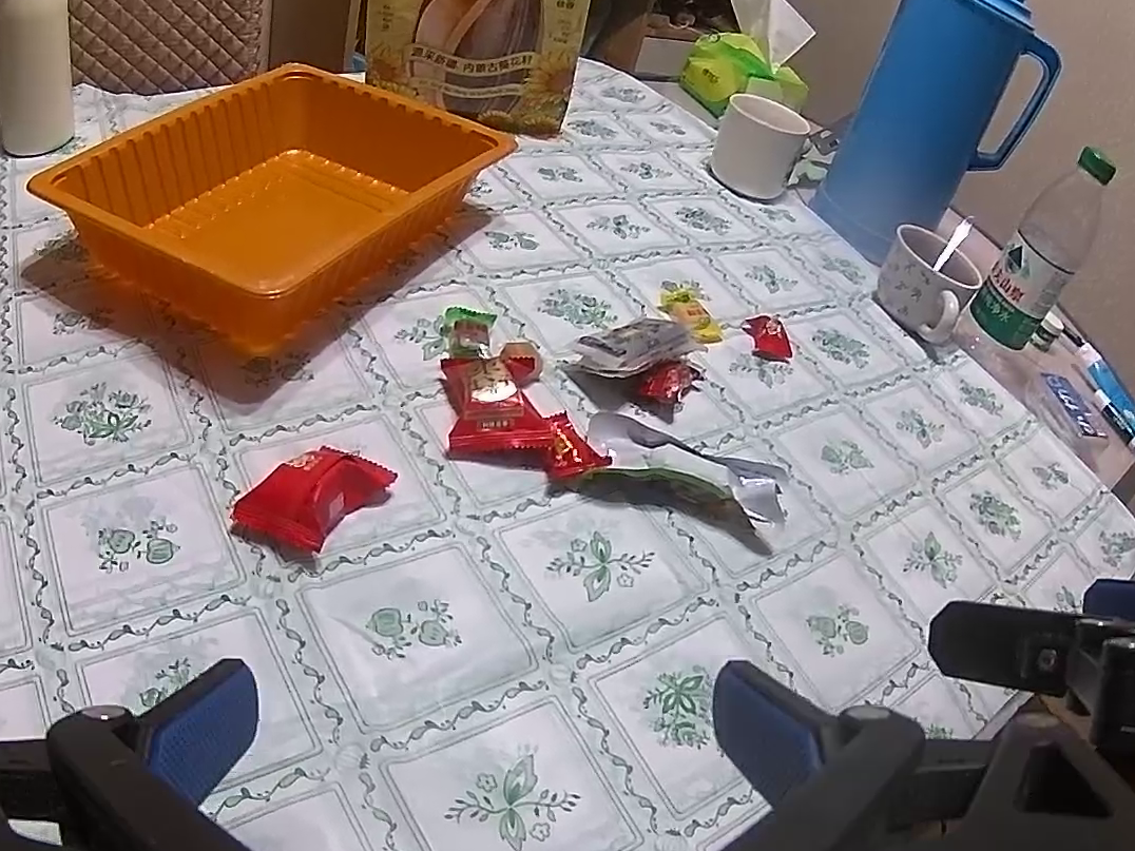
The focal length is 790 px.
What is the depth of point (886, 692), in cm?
35.8
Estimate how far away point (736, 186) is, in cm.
69.9
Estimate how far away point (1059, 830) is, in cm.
5.7
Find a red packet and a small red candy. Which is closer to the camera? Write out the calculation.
Red packet: pixel (297, 503), depth ≈ 34.3 cm
Small red candy: pixel (767, 332), depth ≈ 52.2 cm
Compare the depths: 34.3 < 52.2
Closer to the camera: red packet
